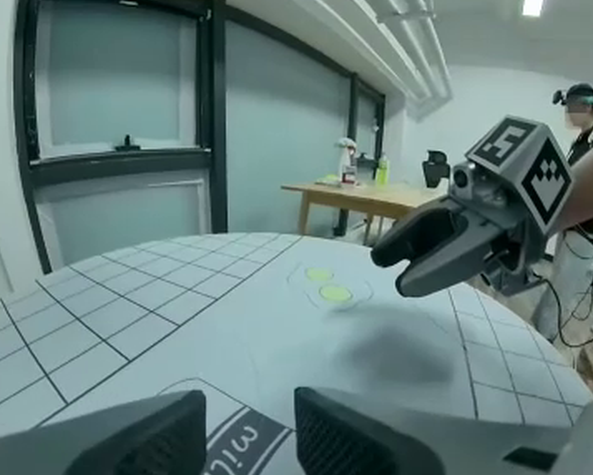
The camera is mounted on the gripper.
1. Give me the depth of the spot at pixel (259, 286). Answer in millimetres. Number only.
346
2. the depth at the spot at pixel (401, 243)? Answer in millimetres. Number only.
264
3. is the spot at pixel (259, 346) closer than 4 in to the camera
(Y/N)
N.
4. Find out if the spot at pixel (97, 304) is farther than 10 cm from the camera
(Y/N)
Y.
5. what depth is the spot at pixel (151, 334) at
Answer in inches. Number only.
8.6
